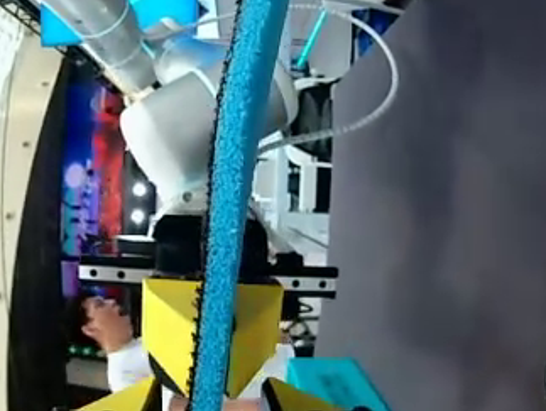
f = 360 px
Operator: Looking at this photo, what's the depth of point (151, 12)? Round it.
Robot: 1.16 m
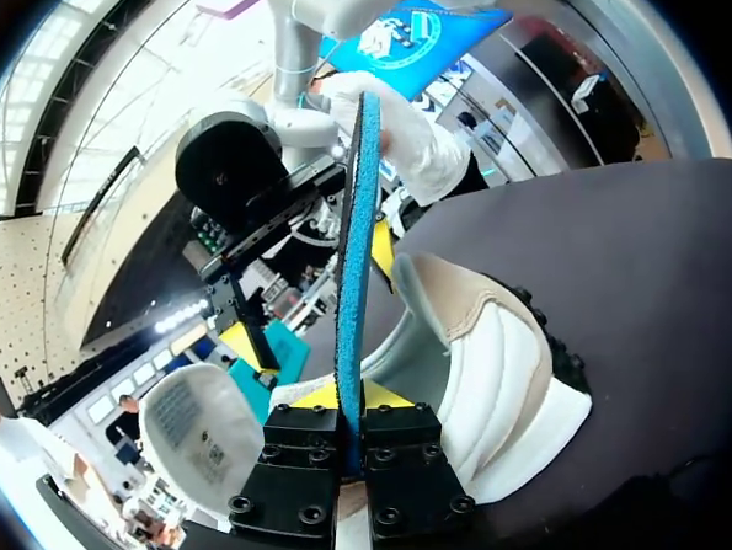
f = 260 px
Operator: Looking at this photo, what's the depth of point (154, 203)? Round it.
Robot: 4.16 m
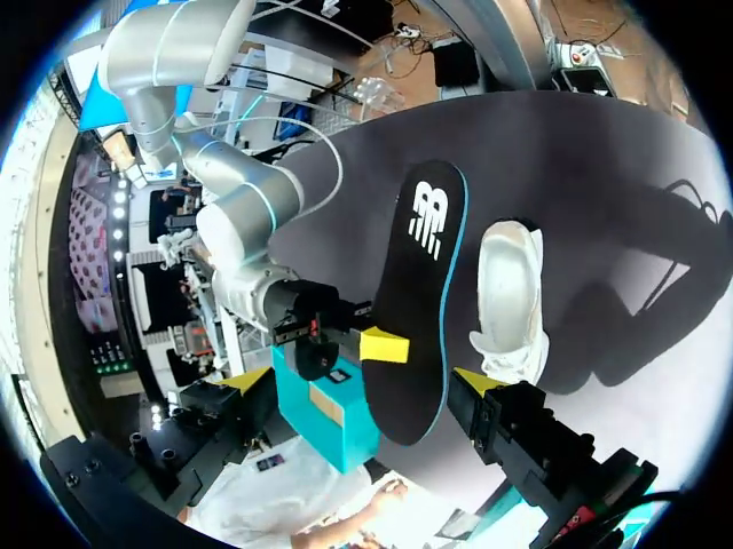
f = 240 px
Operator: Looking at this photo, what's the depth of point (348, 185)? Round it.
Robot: 0.58 m
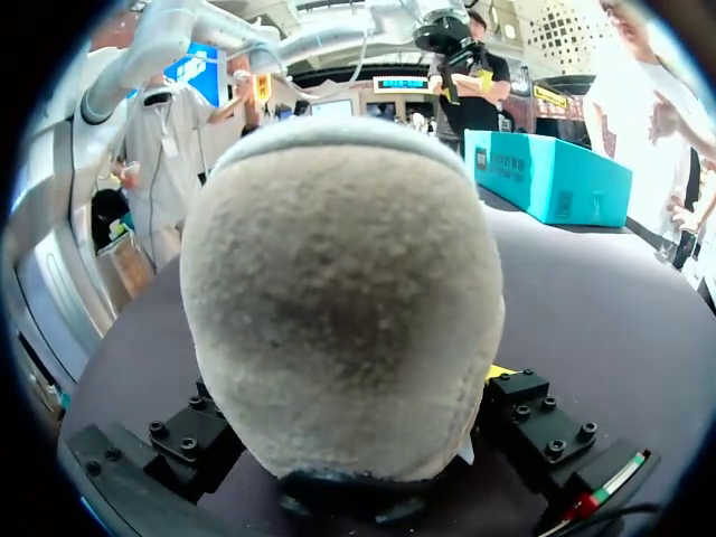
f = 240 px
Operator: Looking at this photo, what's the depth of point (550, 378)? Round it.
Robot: 0.10 m
